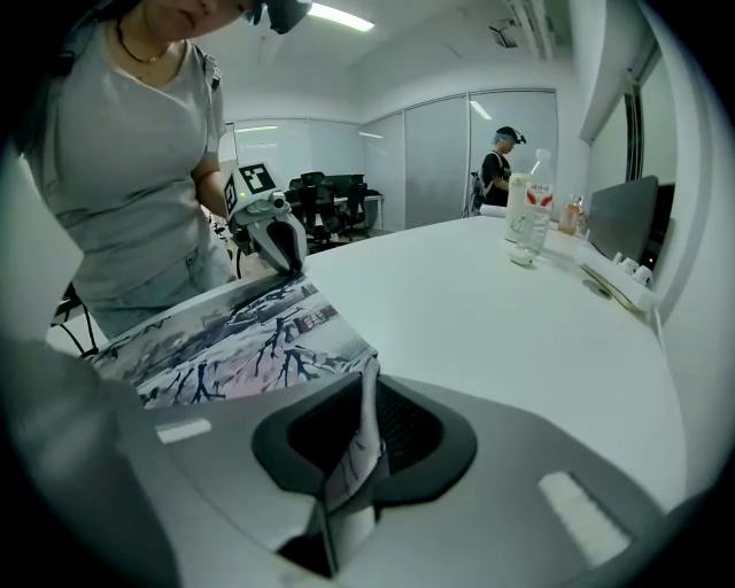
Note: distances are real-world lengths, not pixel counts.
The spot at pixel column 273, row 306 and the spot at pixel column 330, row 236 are 2.369 m apart.
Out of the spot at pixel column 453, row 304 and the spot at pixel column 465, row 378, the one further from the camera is the spot at pixel column 453, row 304.
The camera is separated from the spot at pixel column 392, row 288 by 0.221 m.
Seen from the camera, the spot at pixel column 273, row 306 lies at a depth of 0.202 m.
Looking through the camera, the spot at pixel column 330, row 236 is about 2.395 m away.
